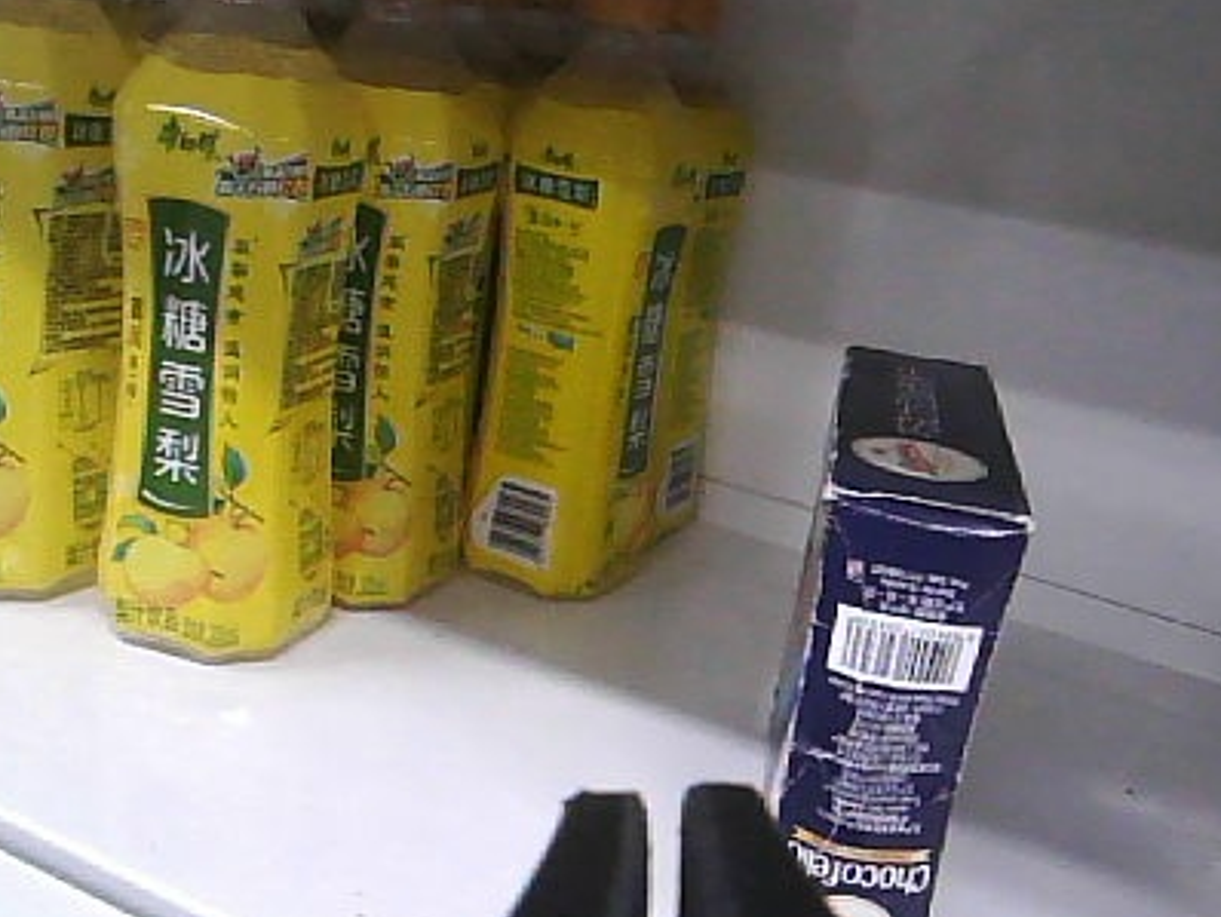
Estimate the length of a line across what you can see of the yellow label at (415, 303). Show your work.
Actual span ~ 16.8 cm
Edges: (386, 605), (436, 92)
Apparent span = sqrt((436 - 386)**2 + (605 - 92)**2) = 515 px
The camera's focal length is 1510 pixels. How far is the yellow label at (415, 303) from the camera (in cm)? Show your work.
Depth = focal length * actual span / apparent span = 1510 * 16.8 / 515 = 49.3 cm
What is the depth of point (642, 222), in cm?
50.0
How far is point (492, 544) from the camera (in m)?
0.542
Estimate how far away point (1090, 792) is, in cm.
46.9
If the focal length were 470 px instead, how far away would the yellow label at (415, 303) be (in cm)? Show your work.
Depth = focal length * actual span / apparent span = 470 * 16.8 / 515 = 15.3 cm
